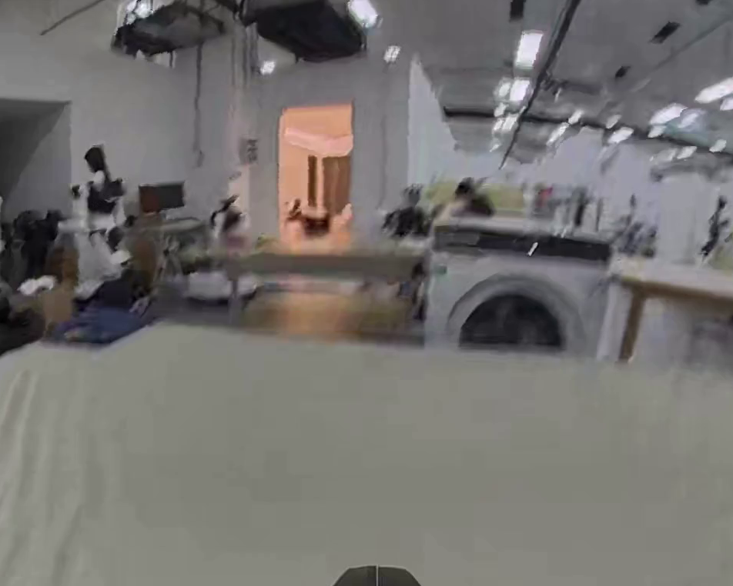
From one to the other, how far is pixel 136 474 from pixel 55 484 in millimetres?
119

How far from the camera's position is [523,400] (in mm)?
724

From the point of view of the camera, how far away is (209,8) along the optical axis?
16.429ft

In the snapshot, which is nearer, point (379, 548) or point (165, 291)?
point (379, 548)

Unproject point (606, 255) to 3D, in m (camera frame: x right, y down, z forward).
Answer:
(0.743, -0.143, 1.246)

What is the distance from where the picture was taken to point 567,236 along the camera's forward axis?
1.269m

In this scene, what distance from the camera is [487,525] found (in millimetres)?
411

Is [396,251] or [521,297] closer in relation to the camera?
[521,297]

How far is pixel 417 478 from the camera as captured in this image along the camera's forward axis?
0.503 meters

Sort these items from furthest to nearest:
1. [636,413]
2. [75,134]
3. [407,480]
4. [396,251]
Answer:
[75,134] > [396,251] > [636,413] > [407,480]

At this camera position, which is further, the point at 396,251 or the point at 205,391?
the point at 396,251

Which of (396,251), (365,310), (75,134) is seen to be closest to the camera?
(396,251)

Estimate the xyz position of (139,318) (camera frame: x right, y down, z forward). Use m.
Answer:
(-0.658, 0.053, 1.169)

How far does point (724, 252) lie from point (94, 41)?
8.795 meters

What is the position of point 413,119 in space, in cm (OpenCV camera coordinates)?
(66.9, -261.0, 627.1)

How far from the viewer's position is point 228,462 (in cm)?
52.7

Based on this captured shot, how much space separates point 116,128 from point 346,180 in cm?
328.8

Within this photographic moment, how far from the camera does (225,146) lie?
19.252ft

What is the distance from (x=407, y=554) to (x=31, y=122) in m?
6.072

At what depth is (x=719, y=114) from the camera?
5.793 m

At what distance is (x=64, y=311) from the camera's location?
281.2 centimetres

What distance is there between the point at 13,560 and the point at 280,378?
56.8 cm

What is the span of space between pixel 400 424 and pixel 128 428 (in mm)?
432
